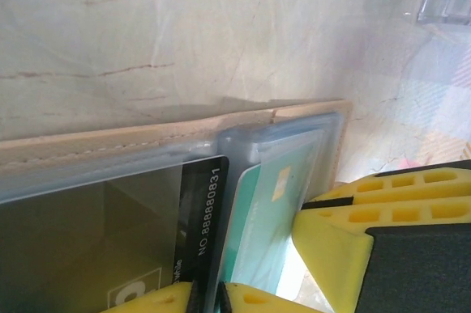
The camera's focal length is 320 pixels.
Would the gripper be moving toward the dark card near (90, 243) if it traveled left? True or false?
true
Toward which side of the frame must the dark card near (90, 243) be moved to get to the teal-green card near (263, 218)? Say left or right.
right
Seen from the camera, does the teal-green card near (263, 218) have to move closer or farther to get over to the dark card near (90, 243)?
closer
